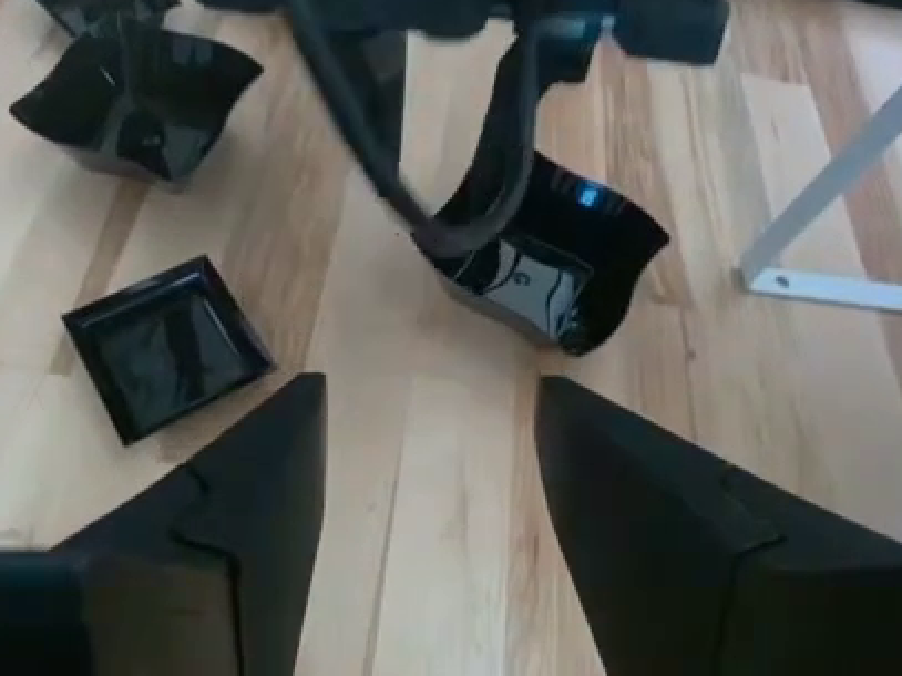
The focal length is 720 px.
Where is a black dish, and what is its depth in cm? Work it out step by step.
Pixel: (138, 91)
Endpoints: (70, 46), (214, 142)
Size in the image = sqrt((214 - 70)^2 + (142 - 46)^2) = 173 px
Physical size ≈ 8.0 cm
Depth = focal length * physical size / size in the image = 720 * 8.0 / 173 = 33.3 cm
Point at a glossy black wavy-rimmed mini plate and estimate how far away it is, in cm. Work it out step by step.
Pixel: (169, 346)
Endpoints: (93, 380), (238, 308)
Size in the image = sqrt((238 - 93)^2 + (380 - 308)^2) = 162 px
Physical size ≈ 6.0 cm
Depth = focal length * physical size / size in the image = 720 * 6.0 / 162 = 26.7 cm
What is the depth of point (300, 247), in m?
0.330
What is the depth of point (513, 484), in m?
0.278
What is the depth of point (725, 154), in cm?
39.5
